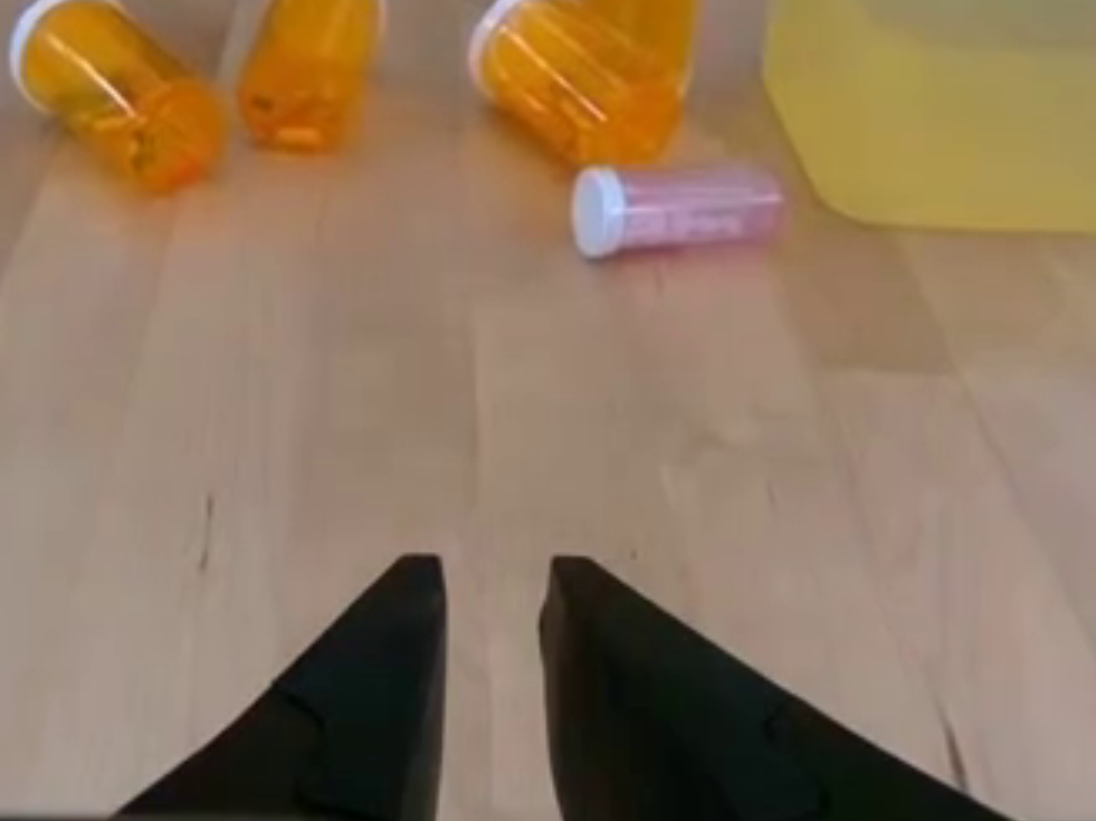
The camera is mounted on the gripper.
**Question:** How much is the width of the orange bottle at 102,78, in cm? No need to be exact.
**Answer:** 4cm

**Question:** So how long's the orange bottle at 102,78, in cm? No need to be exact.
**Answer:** 8cm

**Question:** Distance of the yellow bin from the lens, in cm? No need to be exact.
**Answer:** 31cm

